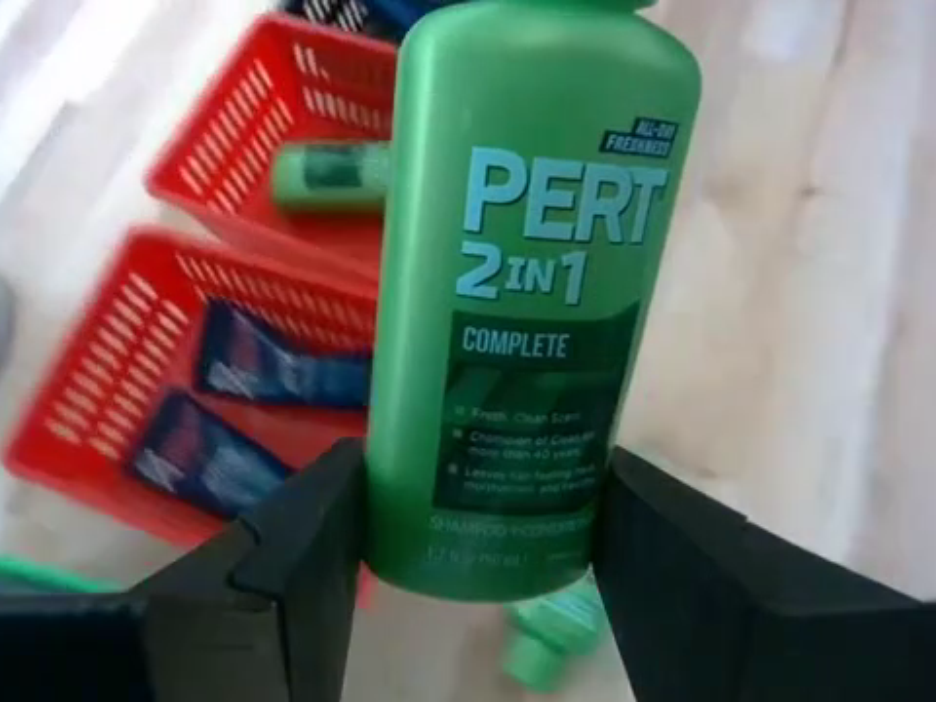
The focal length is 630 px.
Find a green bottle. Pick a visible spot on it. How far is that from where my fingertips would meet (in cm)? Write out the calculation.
Where the fingertips would meet: pixel (473, 467), depth ≈ 11.0 cm
Green bottle: pixel (546, 84), depth ≈ 7.1 cm
Ahead = object depth − fingertip depth = 7.1 − 11.0 = -3.9 cm
Right of the fingertips ≈ 0.5 cm
Down from the fingertips ≈ -5.0 cm
Total distance = √(ahead² + right² + down²) = √((-3.9)² + 0.5² + (-5.0)²) = 6.4 cm
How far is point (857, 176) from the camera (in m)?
0.314
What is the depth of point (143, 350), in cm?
28.4
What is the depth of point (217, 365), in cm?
29.3
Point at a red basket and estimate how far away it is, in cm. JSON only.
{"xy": [303, 84], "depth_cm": 33.3}
